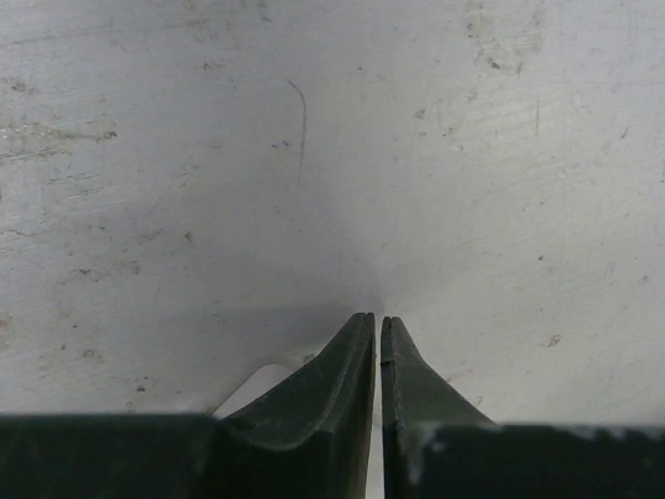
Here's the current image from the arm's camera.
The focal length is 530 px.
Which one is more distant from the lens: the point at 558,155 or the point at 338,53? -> point at 558,155
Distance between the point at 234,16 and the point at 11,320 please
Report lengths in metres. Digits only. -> 0.083
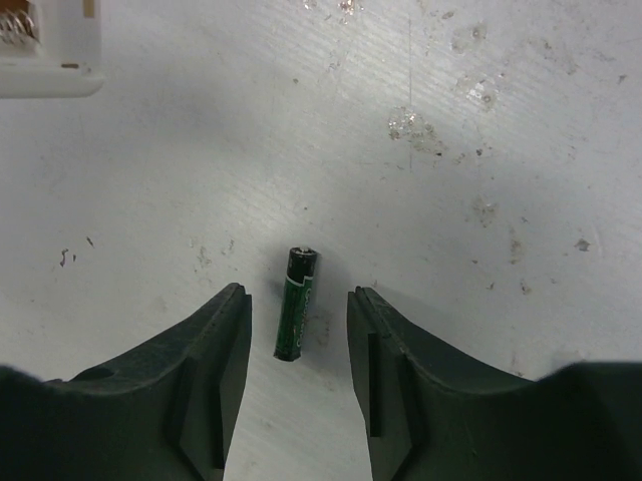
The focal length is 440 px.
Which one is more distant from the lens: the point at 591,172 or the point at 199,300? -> point at 199,300
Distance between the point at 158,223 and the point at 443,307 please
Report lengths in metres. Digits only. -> 0.114
